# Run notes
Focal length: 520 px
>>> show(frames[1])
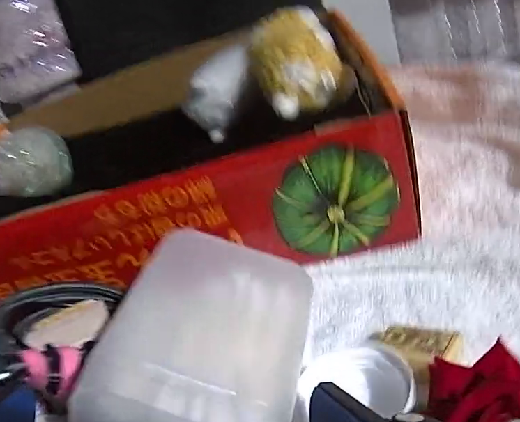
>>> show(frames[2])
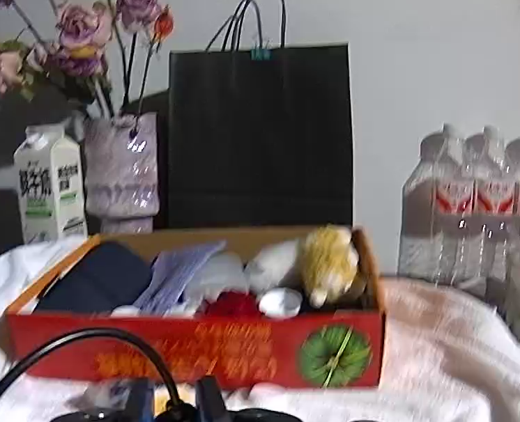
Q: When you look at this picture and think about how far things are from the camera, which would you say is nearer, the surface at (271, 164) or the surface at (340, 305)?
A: the surface at (340, 305)
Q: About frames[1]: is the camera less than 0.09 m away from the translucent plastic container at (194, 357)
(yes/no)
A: no
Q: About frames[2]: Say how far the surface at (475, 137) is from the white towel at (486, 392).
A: about 0.446 m
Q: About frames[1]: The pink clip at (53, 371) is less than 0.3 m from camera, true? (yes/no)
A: yes
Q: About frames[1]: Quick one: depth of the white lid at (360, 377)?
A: about 0.183 m
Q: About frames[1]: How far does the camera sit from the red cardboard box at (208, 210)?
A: about 0.236 m
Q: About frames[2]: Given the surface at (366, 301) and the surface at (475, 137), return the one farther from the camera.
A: the surface at (475, 137)
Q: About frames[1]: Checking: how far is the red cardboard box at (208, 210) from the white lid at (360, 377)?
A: about 0.102 m
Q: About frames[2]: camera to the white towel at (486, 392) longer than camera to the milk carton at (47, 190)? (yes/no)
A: no
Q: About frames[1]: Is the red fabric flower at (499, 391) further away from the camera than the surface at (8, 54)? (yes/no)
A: no
